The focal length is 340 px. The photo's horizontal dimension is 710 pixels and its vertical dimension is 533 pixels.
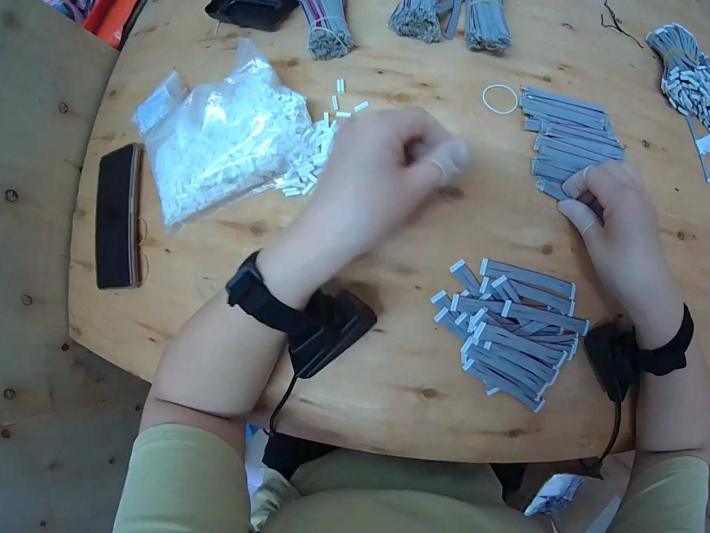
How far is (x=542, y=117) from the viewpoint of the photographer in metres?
0.235

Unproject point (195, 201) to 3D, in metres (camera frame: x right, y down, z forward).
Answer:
(-0.145, -0.056, 0.274)

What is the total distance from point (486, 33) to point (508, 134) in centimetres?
9.5

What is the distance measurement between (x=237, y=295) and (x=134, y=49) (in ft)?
1.429

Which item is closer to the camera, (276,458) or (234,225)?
(234,225)

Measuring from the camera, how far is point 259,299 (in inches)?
7.57

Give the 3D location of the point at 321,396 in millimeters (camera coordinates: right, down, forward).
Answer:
(-31, 116, 283)

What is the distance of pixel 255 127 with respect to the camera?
24.4 cm

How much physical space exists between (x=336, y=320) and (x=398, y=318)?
0.071 metres

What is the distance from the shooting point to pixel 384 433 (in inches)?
10.65

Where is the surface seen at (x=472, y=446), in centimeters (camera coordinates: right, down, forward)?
(10.2, 16.4, 25.5)

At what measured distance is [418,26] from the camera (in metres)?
0.239

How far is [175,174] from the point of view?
0.854ft

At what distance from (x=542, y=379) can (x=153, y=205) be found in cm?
41.2

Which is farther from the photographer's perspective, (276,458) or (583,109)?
(276,458)

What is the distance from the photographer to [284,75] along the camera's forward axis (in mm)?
283

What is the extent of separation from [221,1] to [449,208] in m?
0.360

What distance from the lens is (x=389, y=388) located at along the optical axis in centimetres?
27.2

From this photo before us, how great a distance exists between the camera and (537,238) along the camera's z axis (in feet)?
0.814

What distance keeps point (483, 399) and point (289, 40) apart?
39.7 cm
